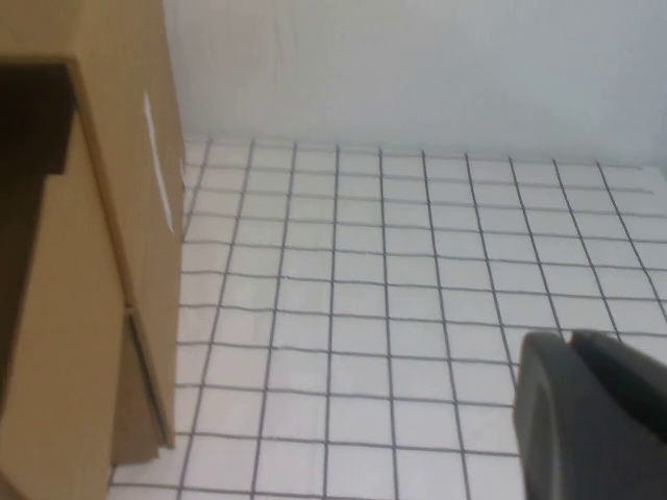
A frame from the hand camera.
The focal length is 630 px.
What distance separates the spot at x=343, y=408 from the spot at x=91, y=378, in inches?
about 9.3 inches
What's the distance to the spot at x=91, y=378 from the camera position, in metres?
about 0.263 metres
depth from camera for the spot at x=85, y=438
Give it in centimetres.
about 25.1 centimetres
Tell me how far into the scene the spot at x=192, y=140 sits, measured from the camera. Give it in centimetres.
about 71.6 centimetres
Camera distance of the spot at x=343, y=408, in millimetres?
about 463 millimetres
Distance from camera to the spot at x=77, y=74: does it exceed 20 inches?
no
